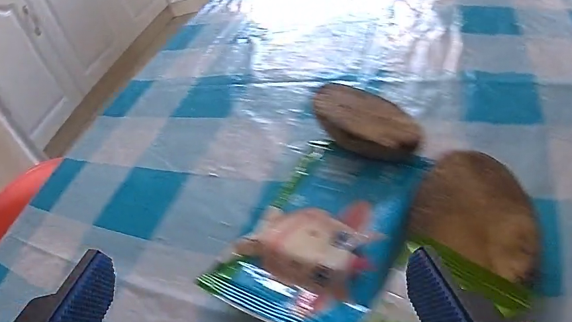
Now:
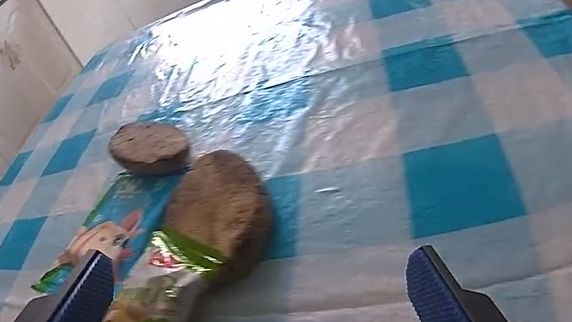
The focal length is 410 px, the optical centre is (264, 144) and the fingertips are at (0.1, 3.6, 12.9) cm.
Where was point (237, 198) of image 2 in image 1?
[512, 219]
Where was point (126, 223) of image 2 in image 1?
[346, 218]
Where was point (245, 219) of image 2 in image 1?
[529, 249]
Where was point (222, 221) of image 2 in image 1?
[496, 244]
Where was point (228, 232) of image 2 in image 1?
[508, 260]
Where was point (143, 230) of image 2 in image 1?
[383, 235]
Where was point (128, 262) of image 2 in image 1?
[368, 277]
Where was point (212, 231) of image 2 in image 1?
[486, 255]
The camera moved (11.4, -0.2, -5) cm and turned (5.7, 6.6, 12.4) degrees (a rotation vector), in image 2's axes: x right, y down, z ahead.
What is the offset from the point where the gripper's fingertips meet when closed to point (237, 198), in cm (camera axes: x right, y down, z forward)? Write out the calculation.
Match in image 1: (512, 219)
Lens distortion: too large to triangulate
Depth ≈ 21.7 cm
Right of the camera = (x - centre x) * depth / focal length = (237 - 264) * 21.7 / 410 = -1.4 cm
Down from the camera = (y - centre y) * depth / focal length = (198 - 144) * 21.7 / 410 = 2.9 cm
From the fingertips = (right, down, depth) - fingertips = (-1.4, 2.9, 21.7) - (0.1, 3.6, 12.9) = (-1.5, -0.7, 8.8) cm
Between the fingers? no
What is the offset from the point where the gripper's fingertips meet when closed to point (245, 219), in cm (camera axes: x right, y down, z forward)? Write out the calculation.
Match in image 1: (529, 249)
Lens distortion: too large to triangulate
Depth ≈ 20.3 cm
Right of the camera = (x - centre x) * depth / focal length = (245 - 264) * 20.3 / 410 = -0.9 cm
Down from the camera = (y - centre y) * depth / focal length = (219 - 144) * 20.3 / 410 = 3.7 cm
From the fingertips = (right, down, depth) - fingertips = (-0.9, 3.7, 20.3) - (0.1, 3.6, 12.9) = (-1.0, 0.1, 7.4) cm
Between the fingers? no
